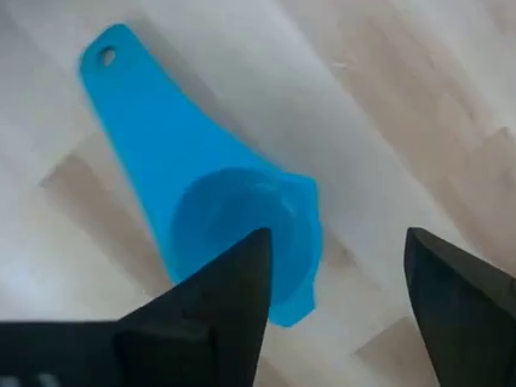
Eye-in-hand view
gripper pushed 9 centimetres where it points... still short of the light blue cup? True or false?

False

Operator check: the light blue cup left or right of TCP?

Left

